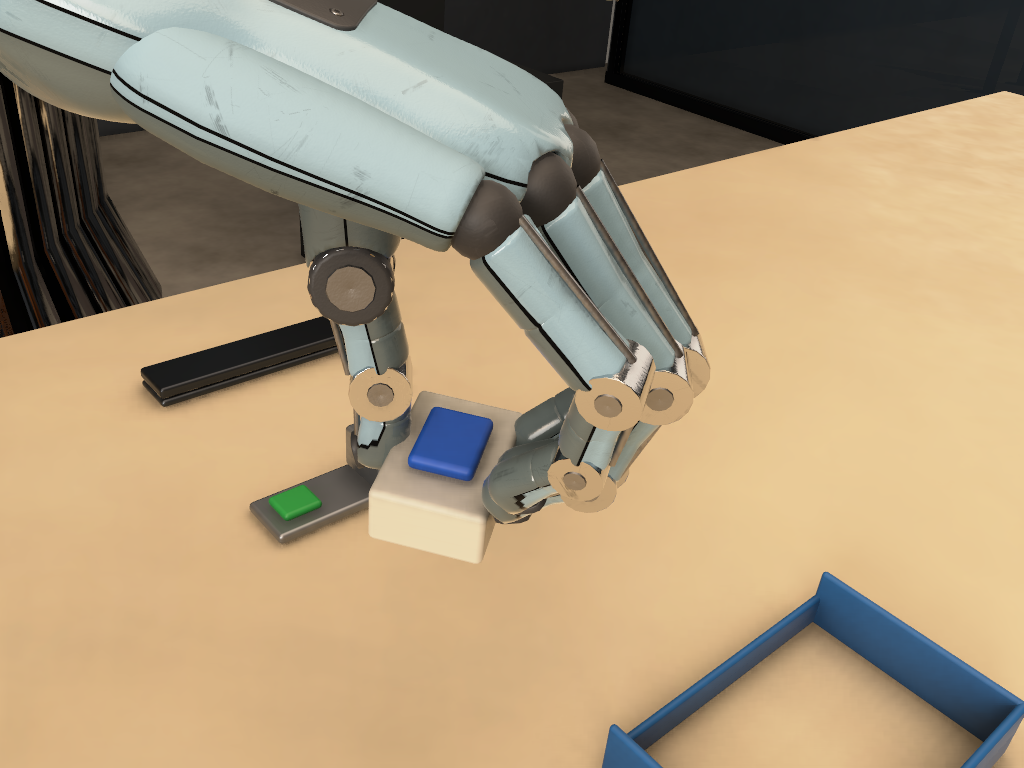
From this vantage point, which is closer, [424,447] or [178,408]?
[424,447]

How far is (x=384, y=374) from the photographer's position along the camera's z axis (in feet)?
0.893

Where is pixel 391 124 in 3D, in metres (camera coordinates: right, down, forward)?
(-0.024, -0.052, 0.190)

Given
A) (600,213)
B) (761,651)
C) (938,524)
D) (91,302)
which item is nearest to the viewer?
(600,213)

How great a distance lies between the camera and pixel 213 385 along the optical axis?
481 mm

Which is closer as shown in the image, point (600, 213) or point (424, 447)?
point (600, 213)

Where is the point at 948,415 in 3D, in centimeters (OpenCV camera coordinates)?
(23.8, 1.7, 51.9)

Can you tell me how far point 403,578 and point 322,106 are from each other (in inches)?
9.21

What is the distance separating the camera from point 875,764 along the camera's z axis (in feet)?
1.054

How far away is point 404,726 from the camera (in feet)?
1.049

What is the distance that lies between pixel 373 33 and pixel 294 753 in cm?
22.4

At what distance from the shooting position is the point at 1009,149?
976mm

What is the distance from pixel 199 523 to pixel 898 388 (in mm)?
381

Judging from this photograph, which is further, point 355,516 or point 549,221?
point 355,516

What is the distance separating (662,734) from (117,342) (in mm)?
358

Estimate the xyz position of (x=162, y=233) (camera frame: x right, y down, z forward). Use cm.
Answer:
(-89.0, -38.3, 242.7)

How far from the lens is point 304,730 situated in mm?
315

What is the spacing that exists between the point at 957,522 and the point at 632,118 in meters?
3.406

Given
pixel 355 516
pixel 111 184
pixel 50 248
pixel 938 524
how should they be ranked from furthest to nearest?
pixel 111 184 → pixel 50 248 → pixel 938 524 → pixel 355 516

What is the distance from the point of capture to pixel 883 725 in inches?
13.21

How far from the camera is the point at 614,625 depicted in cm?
36.7

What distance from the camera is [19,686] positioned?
322 mm

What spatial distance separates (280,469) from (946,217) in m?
0.610
